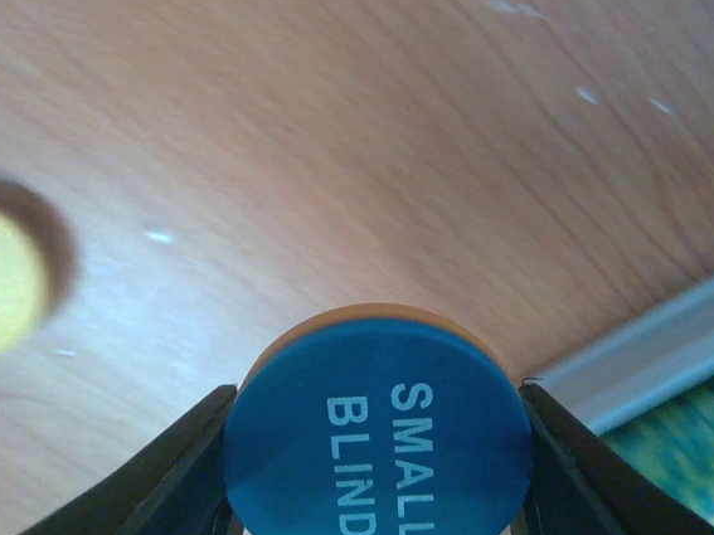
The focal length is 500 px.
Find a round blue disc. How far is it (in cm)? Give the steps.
Pixel: (378, 429)
Edge pixels: (226, 428), (529, 428)
Size in pixels = 529 - 226 = 303 px
Real size ≈ 4.7 cm
Distance = focal length × real size / size in pixels = 500 × 4.7 / 303 = 7.8 cm
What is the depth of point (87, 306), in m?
0.152
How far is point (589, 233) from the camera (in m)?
0.160
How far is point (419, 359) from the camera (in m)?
0.073
